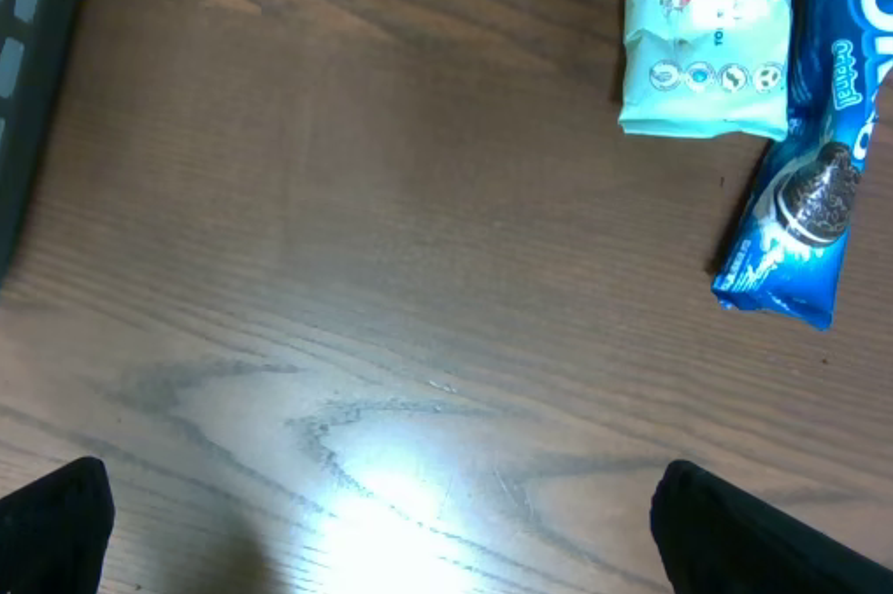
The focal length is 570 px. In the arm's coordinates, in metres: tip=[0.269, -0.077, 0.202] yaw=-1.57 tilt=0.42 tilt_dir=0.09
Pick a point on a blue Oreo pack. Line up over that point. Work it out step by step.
Blue Oreo pack: pixel (858, 11)
Where the gripper would land: (389, 338)
Error right in the picture ≈ 0.201 m
Error up in the picture ≈ 0.152 m
Picture right, in the arm's axes = (cos(yaw), sin(yaw)) = (cos(-1.57), sin(-1.57)) = (0.001, -1.000)
Picture up, in the arm's axes = (-sin(yaw), cos(yaw)) = (1.000, 0.001)
Move = error right * picture right + error up * picture up = 0.201 * (0.001, -1.000) + 0.152 * (1.000, 0.001) = (0.152, -0.201) m
Goal = tip + move = (0.269, -0.077) + (0.152, -0.201) = (0.421, -0.278) m
Distance to move = sqrt(0.152^2 + (-0.201)^2) = 0.252 m
Already lined up (within 0.02 m)? 0.252 >= 0.02, so no
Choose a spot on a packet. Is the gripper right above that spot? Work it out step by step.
Packet: pixel (707, 41)
Where the gripper would land: (389, 338)
Error right in the picture ≈ 0.144 m
Error up in the picture ≈ 0.144 m
Picture right, in the arm's axes = (cos(yaw), sin(yaw)) = (cos(-1.57), sin(-1.57)) = (0.001, -1.000)
Picture up, in the arm's axes = (-sin(yaw), cos(yaw)) = (1.000, 0.001)
Move = error right * picture right + error up * picture up = 0.144 * (0.001, -1.000) + 0.144 * (1.000, 0.001) = (0.144, -0.144) m
Goal = tip + move = (0.269, -0.077) + (0.144, -0.144) = (0.413, -0.221) m
Distance to move = sqrt(0.144^2 + (-0.144)^2) = 0.204 m
Lined up (within 0.02 m)? 0.204 >= 0.02, so no
